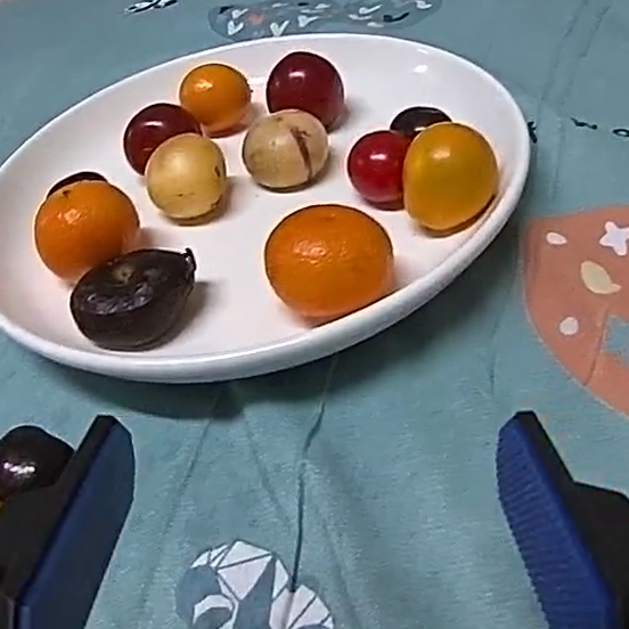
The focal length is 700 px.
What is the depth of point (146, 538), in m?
0.198
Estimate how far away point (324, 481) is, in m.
0.204
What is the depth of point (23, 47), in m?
0.571
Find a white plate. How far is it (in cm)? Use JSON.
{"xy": [9, 288], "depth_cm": 27.8}
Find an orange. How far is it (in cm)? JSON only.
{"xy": [326, 252], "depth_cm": 23.2}
